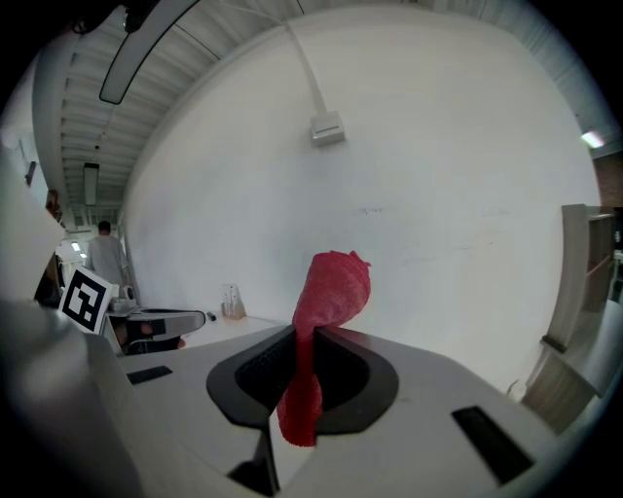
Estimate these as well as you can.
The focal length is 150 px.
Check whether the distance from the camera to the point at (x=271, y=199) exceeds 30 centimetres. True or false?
True
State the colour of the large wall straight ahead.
white
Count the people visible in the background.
There is one person visible.
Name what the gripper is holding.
a red cloth
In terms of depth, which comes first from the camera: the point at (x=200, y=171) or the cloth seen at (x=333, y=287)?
The cloth seen at (x=333, y=287)
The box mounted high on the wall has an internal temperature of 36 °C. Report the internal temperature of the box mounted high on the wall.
The internal temperature of the wall-mounted box is 36 °C.
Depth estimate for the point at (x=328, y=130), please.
About 33.8 centimetres
